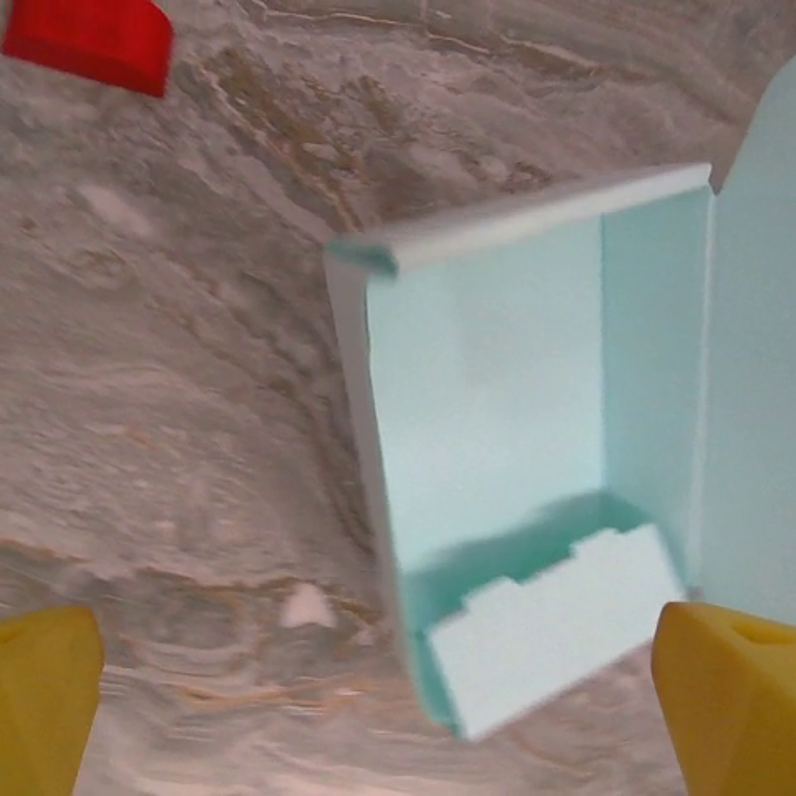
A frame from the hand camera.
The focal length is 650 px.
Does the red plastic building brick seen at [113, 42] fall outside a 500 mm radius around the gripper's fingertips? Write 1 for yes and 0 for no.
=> 0
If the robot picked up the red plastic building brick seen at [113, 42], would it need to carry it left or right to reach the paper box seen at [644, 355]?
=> right
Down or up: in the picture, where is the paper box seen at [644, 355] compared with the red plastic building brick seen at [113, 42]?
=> down
